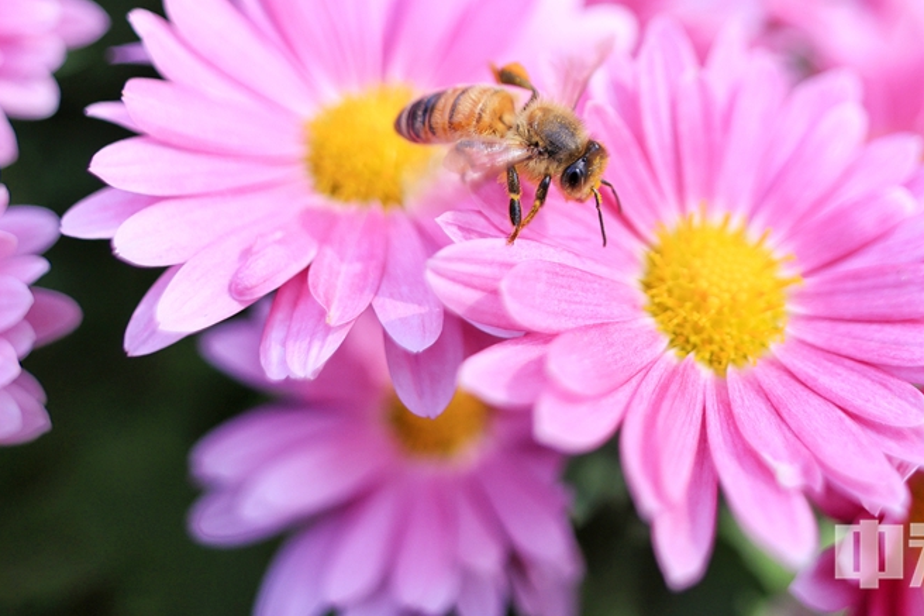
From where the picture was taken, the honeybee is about 10.4 centimeters away.
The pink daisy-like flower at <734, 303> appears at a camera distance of 10.9 centimeters.
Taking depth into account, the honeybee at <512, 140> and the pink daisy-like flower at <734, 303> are 2.0 centimeters apart.
